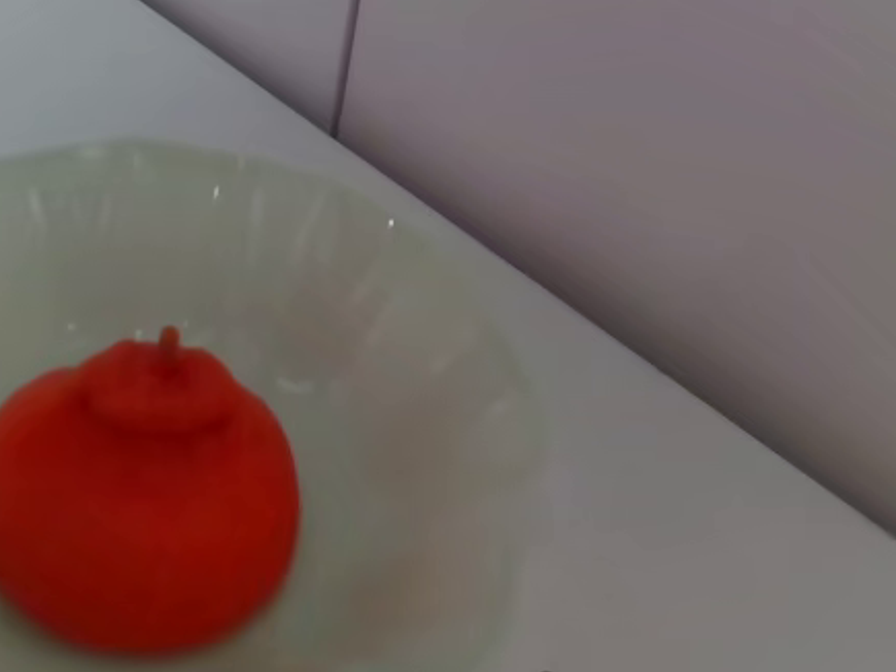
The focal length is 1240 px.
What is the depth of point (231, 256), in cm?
41.5
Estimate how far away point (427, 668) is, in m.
0.335
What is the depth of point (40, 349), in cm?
39.3
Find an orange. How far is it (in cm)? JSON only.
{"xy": [136, 493], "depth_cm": 31.1}
